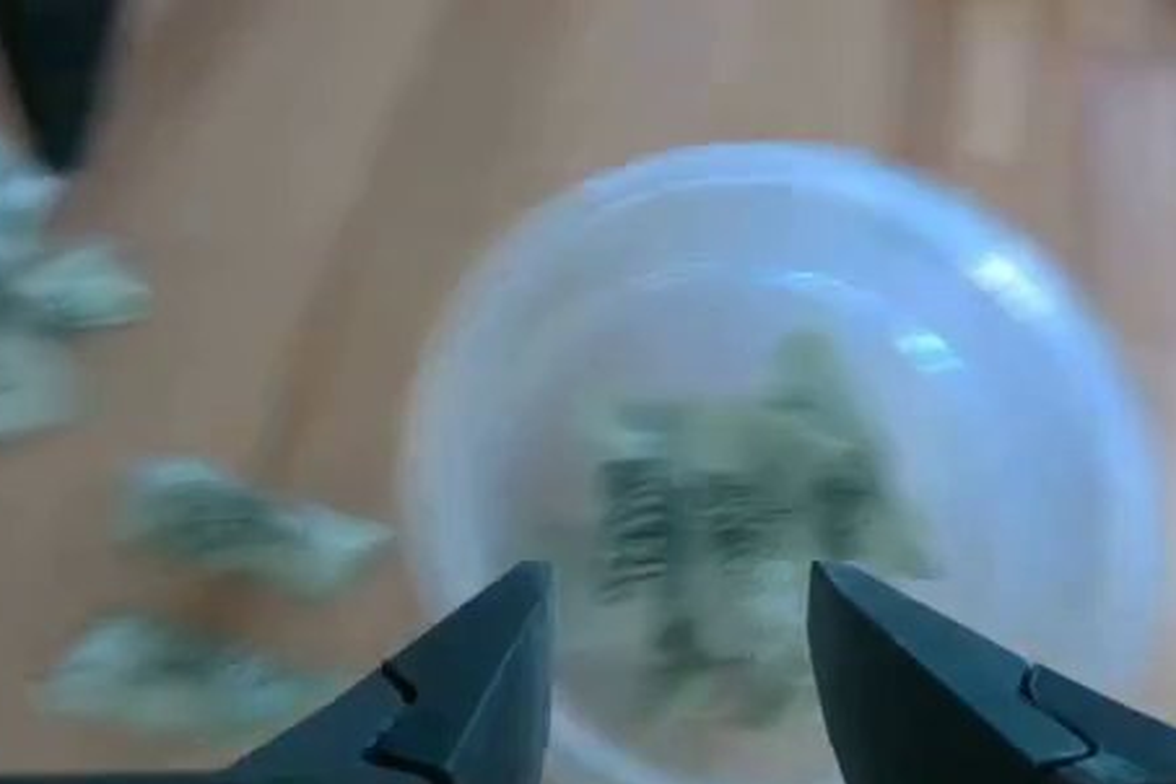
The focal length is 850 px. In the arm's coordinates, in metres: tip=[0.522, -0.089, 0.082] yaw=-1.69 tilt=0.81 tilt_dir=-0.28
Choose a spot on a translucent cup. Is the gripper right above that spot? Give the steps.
Translucent cup: pixel (1016, 494)
Where the gripper would land: (614, 699)
Error right in the picture ≈ 0.067 m
Error up in the picture ≈ 0.031 m
Picture right, in the arm's axes = (cos(yaw), sin(yaw)) = (cos(-1.69), sin(-1.69)) = (-0.119, -0.993)
Picture up, in the arm's axes = (-sin(yaw), cos(yaw)) = (0.993, -0.119)
Move = error right × picture right + error up × picture up = 0.067 × (-0.119, -0.993) + 0.031 × (0.993, -0.119) = (0.023, -0.070) m
Goal = tip + move = (0.522, -0.089) + (0.023, -0.070) = (0.545, -0.159) m
Length of the move = √(0.023² + (-0.070)²) = 0.074 m
Lined up (within 0.02 m)? 0.074 ≥ 0.02, so no
